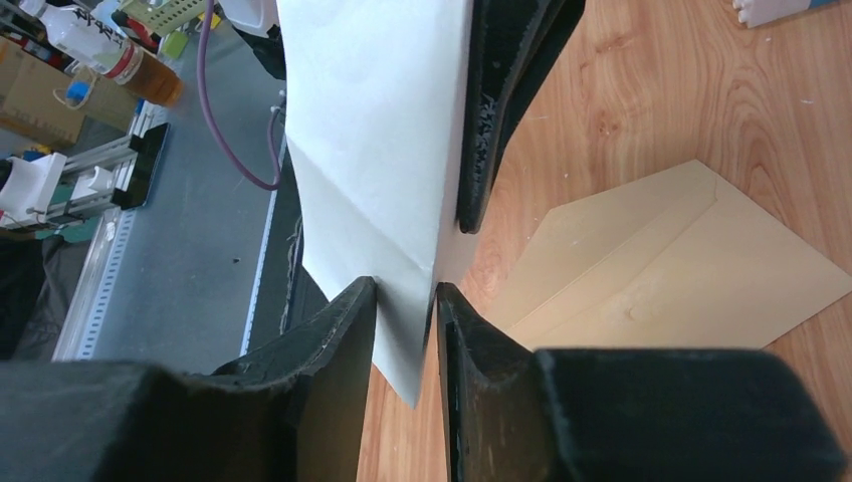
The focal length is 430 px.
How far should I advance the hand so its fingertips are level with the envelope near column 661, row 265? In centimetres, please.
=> approx. 11.0cm
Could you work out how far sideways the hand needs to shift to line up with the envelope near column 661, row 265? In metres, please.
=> 0.187m right
